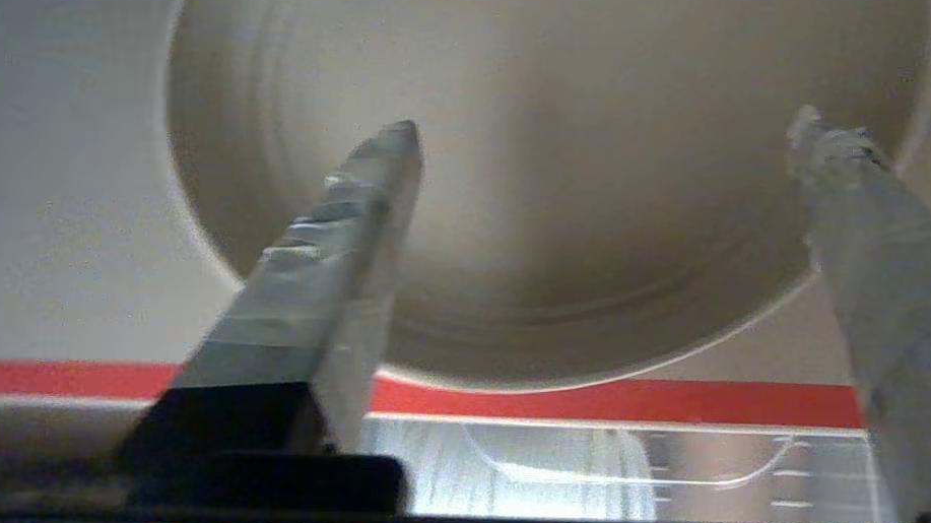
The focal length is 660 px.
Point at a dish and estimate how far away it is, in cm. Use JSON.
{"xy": [557, 80], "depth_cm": 19.7}
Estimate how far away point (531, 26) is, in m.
0.206
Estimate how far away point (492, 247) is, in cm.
17.6
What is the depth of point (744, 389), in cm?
15.3
